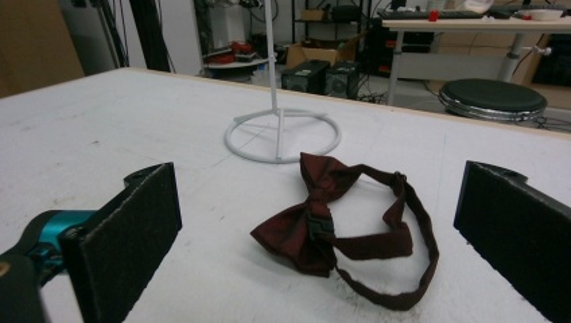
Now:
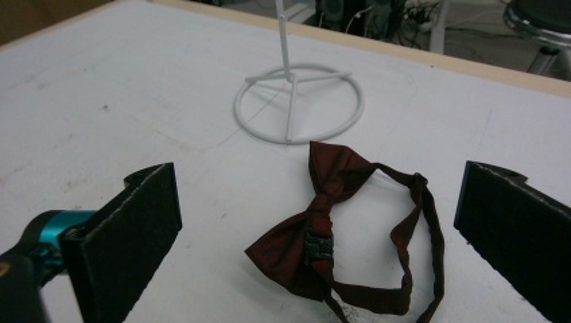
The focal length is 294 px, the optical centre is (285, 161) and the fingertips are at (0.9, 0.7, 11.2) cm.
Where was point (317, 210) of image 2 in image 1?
[314, 200]
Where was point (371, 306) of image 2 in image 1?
[378, 254]
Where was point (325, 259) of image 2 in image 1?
[327, 234]
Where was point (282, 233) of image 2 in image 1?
[284, 219]
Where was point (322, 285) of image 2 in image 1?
[328, 258]
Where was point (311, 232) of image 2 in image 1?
[312, 214]
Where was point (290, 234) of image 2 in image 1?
[291, 220]
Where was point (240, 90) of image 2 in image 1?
[229, 127]
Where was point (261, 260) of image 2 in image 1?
[267, 238]
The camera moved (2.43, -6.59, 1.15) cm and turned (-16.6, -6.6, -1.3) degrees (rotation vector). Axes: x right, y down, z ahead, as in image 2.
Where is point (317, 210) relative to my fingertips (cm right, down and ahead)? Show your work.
In image 1: (314, 200)
Lens distortion: small
With the camera's turn undone = (314, 200) rotated by (16.6, 6.6, 1.3) degrees = (349, 115)
Shift in y = 115 - 210 = -95 px
Pixels from centre = 115 - 161 = -46 px
Depth = (focal length × move down - pixels from centre × move ahead) / shift = (294 × (-6.59) - (-46) × 1.15) / (-95) = (-1937.46 - (-52.9)) / (-95) = -1884.56 / (-95) = 19.8 cm
Right of the camera = (x - centre x) × depth / focal length = (317 - 285) × 19.8 / 294 = 2.2 cm
Down from the camera = (y - centre y) × depth / focal length = (210 - 161) × 19.8 / 294 = 3.3 cm
From the fingertips = (right, down, depth) - fingertips = (2.2, 3.3, 19.8) - (0.9, 0.7, 11.2) = (1.3, 2.6, 8.6) cm
Would closing now pinch that exact spot? no
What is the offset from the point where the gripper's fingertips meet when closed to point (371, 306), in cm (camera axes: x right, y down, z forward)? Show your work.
In image 1: (378, 254)
Lens distortion: small
With the camera's turn undone = (378, 254) rotated by (16.6, 6.6, 1.3) degrees = (410, 170)
Shift in y = 170 - 306 = -136 px
Pixels from centre = 170 - 161 = 9 px
Depth = (focal length × move down - pixels from centre × move ahead) / shift = (294 × (-6.59) - 9 × 1.15) / (-136) = (-1937.46 - 10.35) / (-136) = -1947.81 / (-136) = 14.3 cm
Right of the camera = (x - centre x) × depth / focal length = (371 - 285) × 14.3 / 294 = 4.2 cm
Down from the camera = (y - centre y) × depth / focal length = (306 - 161) × 14.3 / 294 = 7.1 cm
From the fingertips = (right, down, depth) - fingertips = (4.2, 7.1, 14.3) - (0.9, 0.7, 11.2) = (3.3, 6.4, 3.1) cm
Would closing now pinch that exact spot? no
